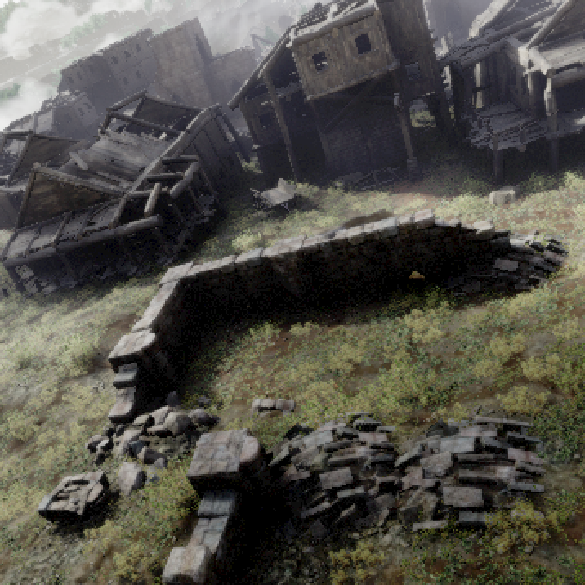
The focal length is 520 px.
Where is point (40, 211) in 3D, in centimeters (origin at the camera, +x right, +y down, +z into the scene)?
(-1553, -492, 3147)

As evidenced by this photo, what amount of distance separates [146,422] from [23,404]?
6.99 metres

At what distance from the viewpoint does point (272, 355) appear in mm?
18201

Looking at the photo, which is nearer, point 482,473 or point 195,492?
point 482,473

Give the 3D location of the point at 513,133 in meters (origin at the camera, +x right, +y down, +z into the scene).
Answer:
(10.61, -7.64, 26.28)

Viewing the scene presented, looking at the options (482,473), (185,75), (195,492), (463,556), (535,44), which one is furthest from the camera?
(185,75)

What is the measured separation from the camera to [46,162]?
4385 cm

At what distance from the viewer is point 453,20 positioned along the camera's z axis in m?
68.1

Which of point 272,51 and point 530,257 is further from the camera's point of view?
point 272,51

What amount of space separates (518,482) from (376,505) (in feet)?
9.70

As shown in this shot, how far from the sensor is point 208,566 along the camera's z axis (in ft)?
31.4

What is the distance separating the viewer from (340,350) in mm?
16995

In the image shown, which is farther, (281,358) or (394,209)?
(394,209)

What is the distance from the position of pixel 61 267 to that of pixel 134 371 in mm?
19290

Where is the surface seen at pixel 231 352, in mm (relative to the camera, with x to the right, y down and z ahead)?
(-2305, 2226, 19117)

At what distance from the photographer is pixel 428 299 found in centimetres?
1834

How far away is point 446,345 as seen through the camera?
630 inches

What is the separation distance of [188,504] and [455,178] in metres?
21.9

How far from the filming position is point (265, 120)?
131 feet

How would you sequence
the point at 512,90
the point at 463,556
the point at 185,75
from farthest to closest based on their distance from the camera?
the point at 185,75, the point at 512,90, the point at 463,556

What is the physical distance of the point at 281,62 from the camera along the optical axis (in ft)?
123

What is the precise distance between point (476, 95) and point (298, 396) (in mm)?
32394

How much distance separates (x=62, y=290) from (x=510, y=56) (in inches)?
1093
